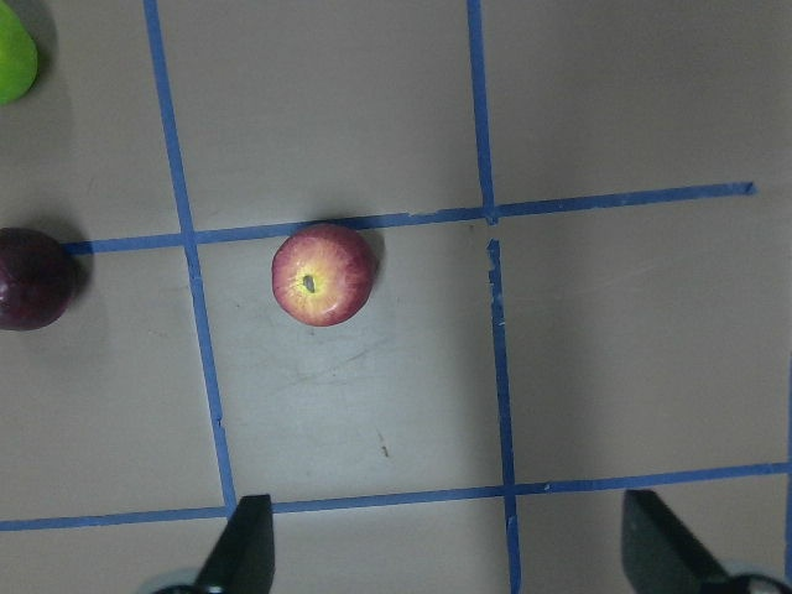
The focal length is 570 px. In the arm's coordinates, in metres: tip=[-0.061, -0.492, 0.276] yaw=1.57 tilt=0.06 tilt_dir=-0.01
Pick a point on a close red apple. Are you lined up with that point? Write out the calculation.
Close red apple: pixel (326, 265)
Where the gripper would land: (417, 303)
Error right in the picture ~ -0.064 m
Error up in the picture ~ 0.039 m
Picture right, in the arm's axes = (cos(yaw), sin(yaw)) = (cos(1.57), sin(1.57)) = (0.001, 1.000)
Picture up, in the arm's axes = (-sin(yaw), cos(yaw)) = (-1.000, 0.001)
Move = error right * picture right + error up * picture up = -0.064 * (0.001, 1.000) + 0.039 * (-1.000, 0.001) = (-0.039, -0.064) m
Target = tip + move = (-0.061, -0.492) + (-0.039, -0.064) = (-0.100, -0.556) m
Length of the move = sqrt((-0.039)**2 + (-0.064)**2) = 0.075 m
Lined up (within 0.02 m)? 0.075 >= 0.02, so no
